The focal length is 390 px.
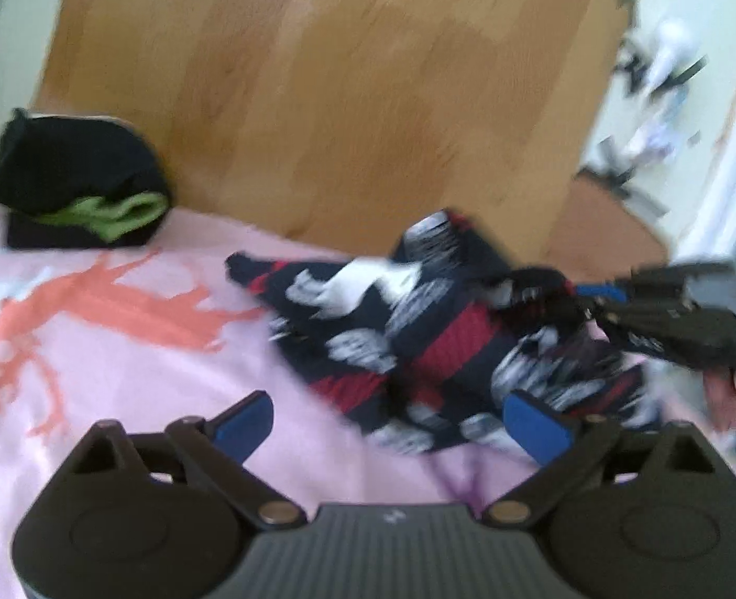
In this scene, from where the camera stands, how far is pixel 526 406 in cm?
11.8

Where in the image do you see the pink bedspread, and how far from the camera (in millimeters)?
(122, 363), 184 millimeters

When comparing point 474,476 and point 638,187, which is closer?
point 474,476

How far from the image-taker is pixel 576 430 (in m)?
0.091

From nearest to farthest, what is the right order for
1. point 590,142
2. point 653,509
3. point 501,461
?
point 653,509 < point 501,461 < point 590,142

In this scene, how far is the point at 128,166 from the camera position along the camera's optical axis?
11.29 inches

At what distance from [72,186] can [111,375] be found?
0.616ft

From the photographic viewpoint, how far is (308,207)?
0.480 meters

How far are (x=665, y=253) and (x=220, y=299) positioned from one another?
0.751m

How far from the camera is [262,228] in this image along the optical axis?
48.1cm

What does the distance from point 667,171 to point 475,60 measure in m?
0.419

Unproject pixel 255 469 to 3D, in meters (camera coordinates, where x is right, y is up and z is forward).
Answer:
(-0.055, -0.081, 0.168)

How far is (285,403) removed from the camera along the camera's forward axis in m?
0.218

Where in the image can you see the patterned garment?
[427,342]

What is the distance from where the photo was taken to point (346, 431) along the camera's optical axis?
0.707 feet

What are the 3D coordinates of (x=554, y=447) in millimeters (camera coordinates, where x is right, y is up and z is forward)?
(54, -44, 99)

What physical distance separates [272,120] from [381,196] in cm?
17.0

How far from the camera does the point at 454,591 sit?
4.0 cm

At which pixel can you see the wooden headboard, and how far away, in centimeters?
(331, 100), 42.3 centimeters

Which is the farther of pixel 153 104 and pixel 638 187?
pixel 638 187
